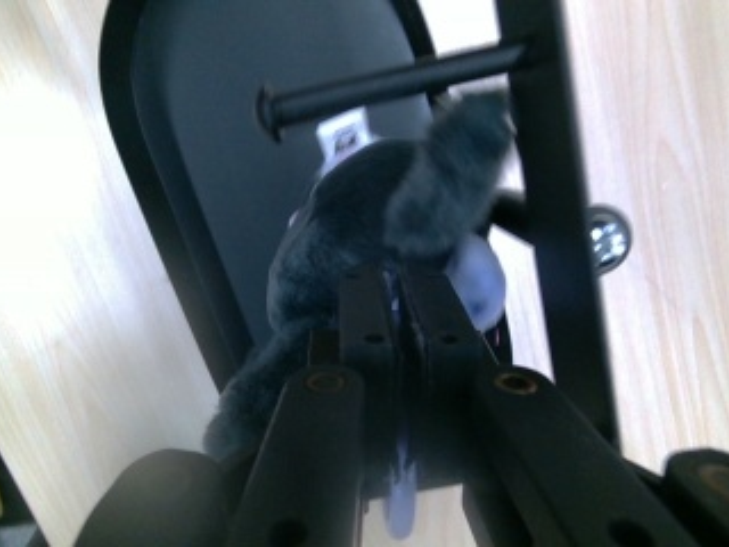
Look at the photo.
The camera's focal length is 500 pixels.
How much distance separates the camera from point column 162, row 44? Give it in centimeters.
24.2 centimeters
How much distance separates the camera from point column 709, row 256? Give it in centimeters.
27.0 centimeters
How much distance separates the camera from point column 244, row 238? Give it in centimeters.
26.6 centimeters
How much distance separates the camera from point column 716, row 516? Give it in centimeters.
5.0 centimeters
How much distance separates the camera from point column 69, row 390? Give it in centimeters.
29.4 centimeters
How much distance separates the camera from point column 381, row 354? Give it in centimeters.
7.6 centimeters
